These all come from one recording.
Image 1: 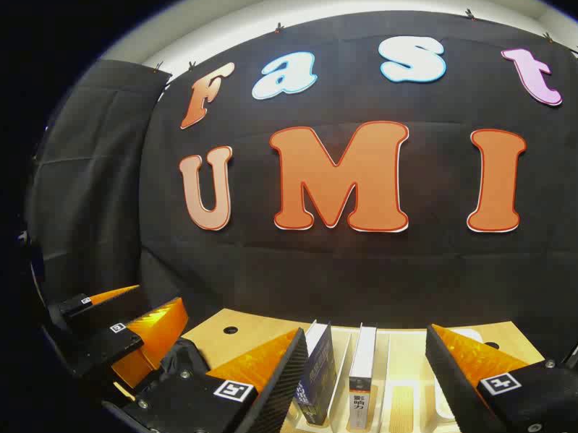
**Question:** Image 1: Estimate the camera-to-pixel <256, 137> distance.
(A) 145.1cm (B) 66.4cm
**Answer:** B

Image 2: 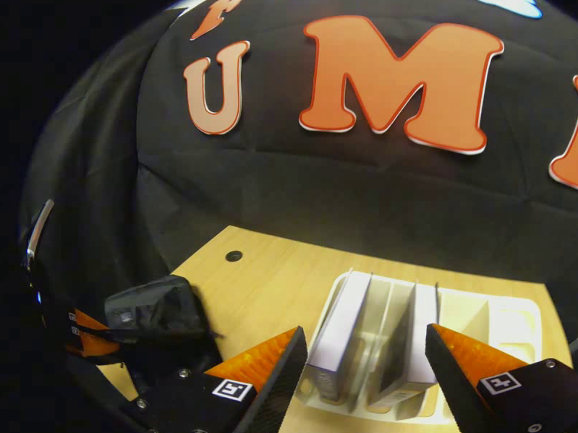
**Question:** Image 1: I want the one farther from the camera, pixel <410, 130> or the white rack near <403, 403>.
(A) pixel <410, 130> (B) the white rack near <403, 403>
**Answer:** A

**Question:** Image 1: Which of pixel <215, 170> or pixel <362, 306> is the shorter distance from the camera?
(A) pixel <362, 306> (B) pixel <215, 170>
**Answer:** A

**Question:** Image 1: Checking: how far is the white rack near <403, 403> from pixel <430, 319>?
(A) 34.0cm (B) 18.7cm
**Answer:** A

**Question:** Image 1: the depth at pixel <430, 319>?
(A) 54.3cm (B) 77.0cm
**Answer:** A

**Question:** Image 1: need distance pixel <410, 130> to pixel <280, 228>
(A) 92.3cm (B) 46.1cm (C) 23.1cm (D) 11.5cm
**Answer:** B

